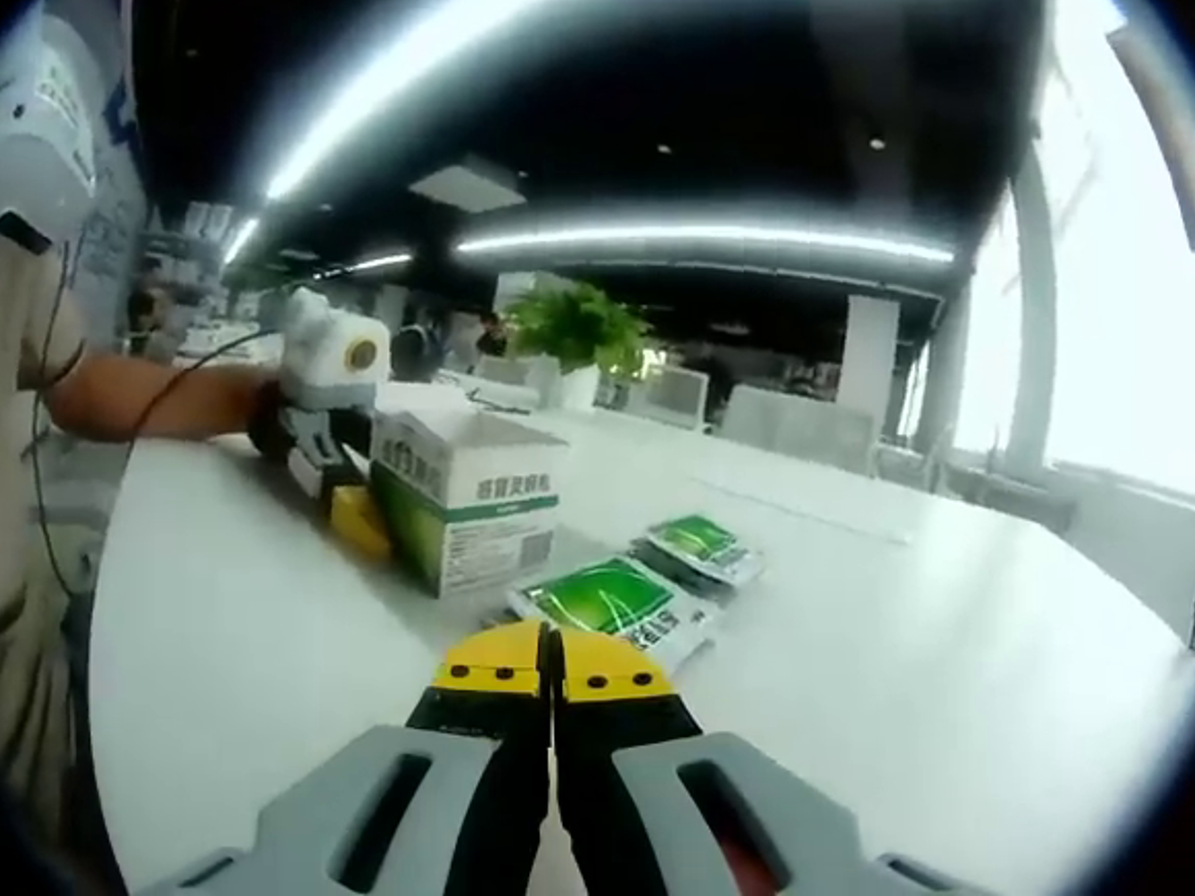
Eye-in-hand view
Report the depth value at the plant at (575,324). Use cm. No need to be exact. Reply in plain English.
In camera coordinates, the plant at (575,324) has a depth of 95 cm.
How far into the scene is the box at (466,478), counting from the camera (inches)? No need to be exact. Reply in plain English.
In camera coordinates, the box at (466,478) has a depth of 7 in.
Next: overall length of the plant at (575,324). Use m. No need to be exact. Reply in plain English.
The longest measurement of the plant at (575,324) is around 0.32 m.
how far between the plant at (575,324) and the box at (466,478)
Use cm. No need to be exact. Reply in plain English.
The estimated distance from the box at (466,478) to the plant at (575,324) is 80 cm.
